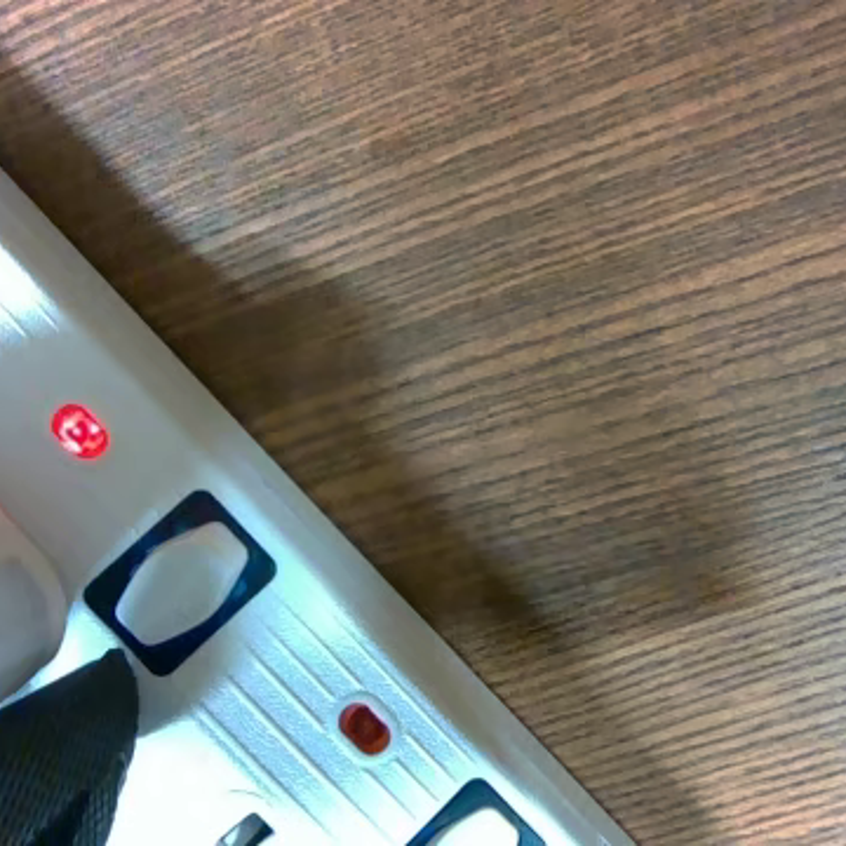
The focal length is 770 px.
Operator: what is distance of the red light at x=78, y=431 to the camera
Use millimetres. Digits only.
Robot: 97
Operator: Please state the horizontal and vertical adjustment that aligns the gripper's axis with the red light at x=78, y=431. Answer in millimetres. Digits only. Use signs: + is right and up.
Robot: (-54, 29)
